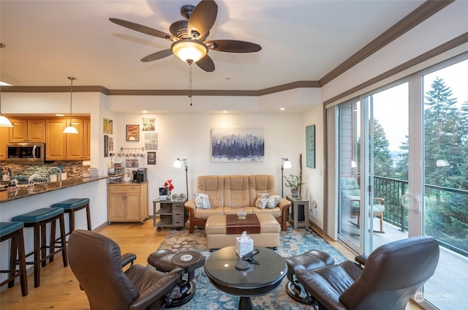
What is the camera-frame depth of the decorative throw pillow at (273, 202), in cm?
426.0
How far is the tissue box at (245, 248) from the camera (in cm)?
233.0
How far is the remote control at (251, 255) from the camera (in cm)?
222.2
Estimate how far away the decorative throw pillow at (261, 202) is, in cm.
430.9
